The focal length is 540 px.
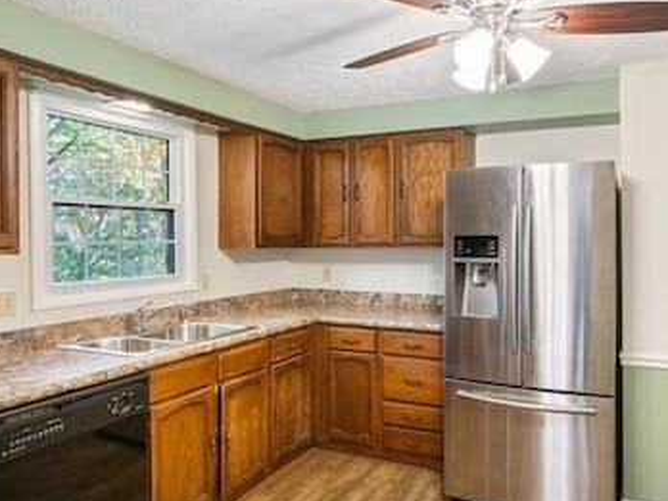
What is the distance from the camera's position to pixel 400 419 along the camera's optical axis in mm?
3360

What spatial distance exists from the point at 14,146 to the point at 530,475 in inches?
107

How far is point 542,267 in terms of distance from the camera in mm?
2580

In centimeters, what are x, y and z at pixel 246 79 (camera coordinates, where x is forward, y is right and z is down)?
(323, -50, -101)

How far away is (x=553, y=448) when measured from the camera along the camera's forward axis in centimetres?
257

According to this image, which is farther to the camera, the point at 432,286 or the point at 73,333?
the point at 432,286

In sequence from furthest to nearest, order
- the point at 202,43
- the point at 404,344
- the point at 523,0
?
the point at 404,344 > the point at 202,43 > the point at 523,0

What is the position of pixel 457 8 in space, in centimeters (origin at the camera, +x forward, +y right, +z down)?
(160, 38, -74)

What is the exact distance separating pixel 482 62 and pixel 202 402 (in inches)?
78.9

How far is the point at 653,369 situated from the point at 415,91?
2092 mm

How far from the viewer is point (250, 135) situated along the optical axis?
3.58 m

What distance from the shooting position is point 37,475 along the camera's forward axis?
2.00 m

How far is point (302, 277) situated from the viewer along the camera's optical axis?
4387mm

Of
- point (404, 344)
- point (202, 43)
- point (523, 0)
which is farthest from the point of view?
point (404, 344)

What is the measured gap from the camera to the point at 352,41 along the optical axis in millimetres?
2500

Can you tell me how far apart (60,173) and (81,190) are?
0.14 metres

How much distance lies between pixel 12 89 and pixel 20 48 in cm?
17

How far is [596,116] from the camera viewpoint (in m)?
3.04

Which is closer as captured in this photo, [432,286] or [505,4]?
[505,4]

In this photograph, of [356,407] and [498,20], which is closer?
[498,20]

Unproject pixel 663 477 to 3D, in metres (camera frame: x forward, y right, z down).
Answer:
(2.65, 1.71, 1.17)

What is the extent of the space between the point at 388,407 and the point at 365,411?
0.54 ft

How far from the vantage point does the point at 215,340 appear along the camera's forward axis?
2.78 meters
